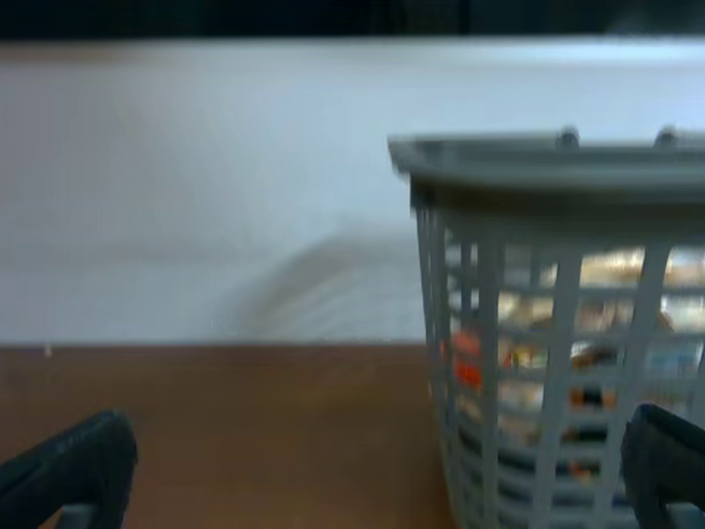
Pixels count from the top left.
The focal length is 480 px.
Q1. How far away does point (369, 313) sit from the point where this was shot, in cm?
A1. 65.1cm.

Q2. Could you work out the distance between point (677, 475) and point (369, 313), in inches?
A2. 23.0in.

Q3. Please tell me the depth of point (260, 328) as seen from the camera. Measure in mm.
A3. 666mm.

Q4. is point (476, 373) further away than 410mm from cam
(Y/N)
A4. N.

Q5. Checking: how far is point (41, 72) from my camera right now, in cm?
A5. 57.9cm.

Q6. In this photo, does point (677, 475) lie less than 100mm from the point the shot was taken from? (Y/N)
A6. Y.

